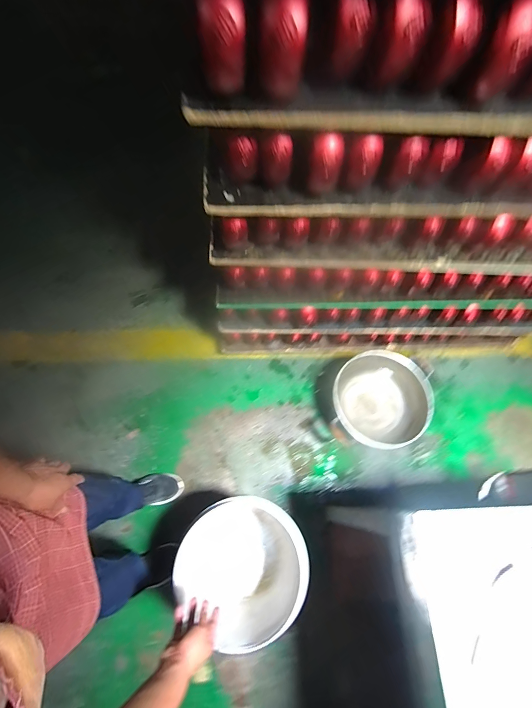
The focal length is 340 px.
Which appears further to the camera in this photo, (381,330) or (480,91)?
(381,330)

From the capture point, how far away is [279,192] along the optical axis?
675 mm

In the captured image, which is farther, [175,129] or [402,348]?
[175,129]

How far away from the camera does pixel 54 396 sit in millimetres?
1272

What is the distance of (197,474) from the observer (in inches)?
47.97

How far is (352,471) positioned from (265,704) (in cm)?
72.3

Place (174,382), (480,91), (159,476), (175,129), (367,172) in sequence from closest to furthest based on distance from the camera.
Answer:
(480,91) → (367,172) → (159,476) → (174,382) → (175,129)

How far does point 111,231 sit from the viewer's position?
144.4 cm

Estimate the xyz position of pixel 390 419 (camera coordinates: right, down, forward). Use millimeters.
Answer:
(451, 237, 1216)

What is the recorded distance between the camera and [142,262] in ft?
4.96

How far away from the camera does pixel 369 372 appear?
4.053 ft

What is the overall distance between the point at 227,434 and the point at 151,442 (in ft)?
0.91

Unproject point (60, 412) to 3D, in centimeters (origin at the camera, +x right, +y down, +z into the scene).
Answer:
(-76.4, 21.9, 125.0)

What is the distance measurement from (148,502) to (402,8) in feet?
4.18

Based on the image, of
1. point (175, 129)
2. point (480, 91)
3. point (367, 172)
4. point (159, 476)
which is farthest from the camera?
point (175, 129)

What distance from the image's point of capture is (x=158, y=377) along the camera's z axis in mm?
1338

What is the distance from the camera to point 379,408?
1231mm

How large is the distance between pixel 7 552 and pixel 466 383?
1.50 m

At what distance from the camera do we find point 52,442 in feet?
3.93

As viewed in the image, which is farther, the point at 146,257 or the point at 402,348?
the point at 146,257

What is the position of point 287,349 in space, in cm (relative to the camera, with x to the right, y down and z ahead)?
(8.6, -1.7, 132.0)

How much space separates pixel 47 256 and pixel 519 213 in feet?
5.37

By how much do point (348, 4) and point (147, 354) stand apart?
3.940ft
